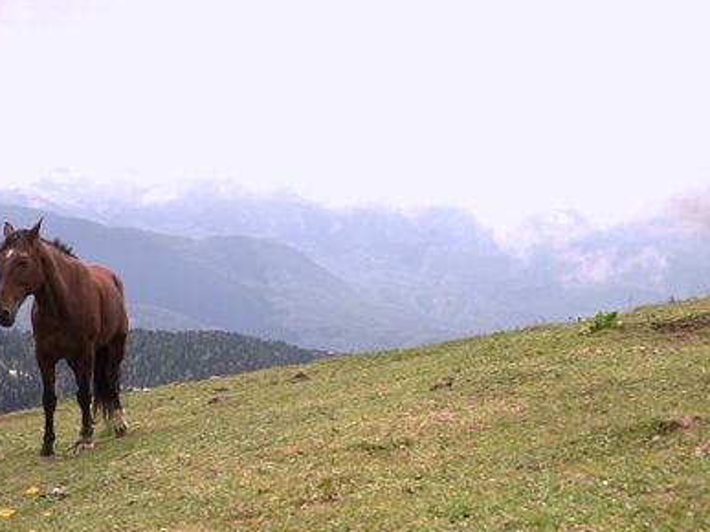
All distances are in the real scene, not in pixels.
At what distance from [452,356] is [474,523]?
14748mm

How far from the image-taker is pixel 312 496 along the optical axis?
31.4 ft

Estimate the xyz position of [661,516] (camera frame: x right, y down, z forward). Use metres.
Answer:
(3.14, 2.59, 7.53)

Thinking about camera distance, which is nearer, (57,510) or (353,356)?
(57,510)

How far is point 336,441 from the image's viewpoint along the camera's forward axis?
12464 millimetres

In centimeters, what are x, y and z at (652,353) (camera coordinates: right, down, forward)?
(652, 193, 1608)

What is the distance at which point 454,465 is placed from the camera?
10.4 meters

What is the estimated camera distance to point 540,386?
14.5 meters

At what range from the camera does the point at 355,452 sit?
1153cm

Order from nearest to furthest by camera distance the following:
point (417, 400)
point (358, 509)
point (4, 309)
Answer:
point (358, 509), point (4, 309), point (417, 400)

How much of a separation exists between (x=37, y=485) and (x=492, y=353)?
43.3 ft

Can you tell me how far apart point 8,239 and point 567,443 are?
37.1ft

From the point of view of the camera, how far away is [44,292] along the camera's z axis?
1470cm

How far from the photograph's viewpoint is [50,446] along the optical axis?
51.0ft

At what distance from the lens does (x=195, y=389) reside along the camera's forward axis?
1128 inches

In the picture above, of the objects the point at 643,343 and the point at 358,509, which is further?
the point at 643,343

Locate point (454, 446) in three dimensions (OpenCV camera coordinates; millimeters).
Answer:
(1543, 2857, 11263)

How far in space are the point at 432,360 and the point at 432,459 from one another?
482 inches

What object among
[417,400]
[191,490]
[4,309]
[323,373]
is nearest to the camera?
[191,490]

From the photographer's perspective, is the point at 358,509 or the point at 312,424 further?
the point at 312,424

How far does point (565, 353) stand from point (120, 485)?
11085 millimetres

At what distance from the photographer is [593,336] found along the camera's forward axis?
1949 centimetres

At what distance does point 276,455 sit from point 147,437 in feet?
18.7
